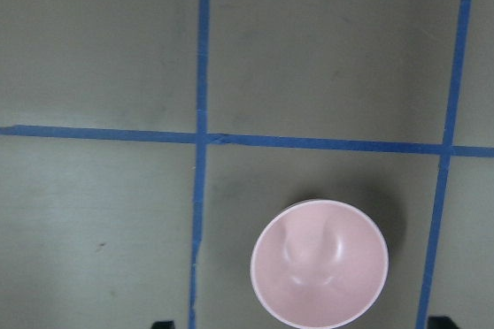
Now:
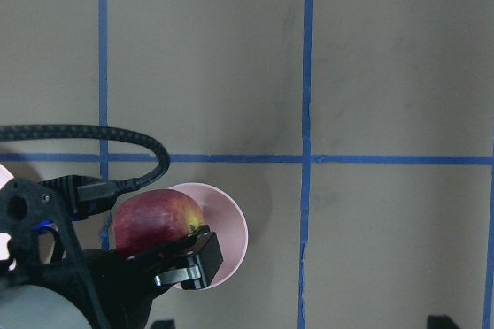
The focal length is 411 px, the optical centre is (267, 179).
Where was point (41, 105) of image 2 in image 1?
out of view
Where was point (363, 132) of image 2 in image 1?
[276, 106]
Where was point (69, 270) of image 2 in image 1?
moved
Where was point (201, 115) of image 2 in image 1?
[61, 74]
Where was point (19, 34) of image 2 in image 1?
out of view
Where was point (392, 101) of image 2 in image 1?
[315, 66]
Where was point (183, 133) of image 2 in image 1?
[38, 97]
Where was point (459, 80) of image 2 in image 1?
[404, 43]
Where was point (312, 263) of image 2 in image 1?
[208, 267]
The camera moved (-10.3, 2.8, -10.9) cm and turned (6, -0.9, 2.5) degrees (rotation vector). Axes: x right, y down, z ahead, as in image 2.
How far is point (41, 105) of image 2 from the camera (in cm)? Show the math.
Same point in image 1: out of view, so can't triangulate
Estimated depth ≈ 47.9 cm
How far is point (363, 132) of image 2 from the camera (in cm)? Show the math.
Same point in image 1: (276, 106)
Lens distortion: small
Without the rotation = (276, 106) rotated by (-6, 0.9, -2.5) degrees = (280, 149)
Shift in x = 280 - 363 = -83 px
Pixels from centre = 280 - 267 = 13 px
Depth = (focal length * move right - pixels from centre * move ahead) / shift = (411 * (-10.3) - 13 * (-10.9)) / (-83) = (-4233.3 - (-141.7)) / (-83) = -4091.6 / (-83) = 49.3 cm
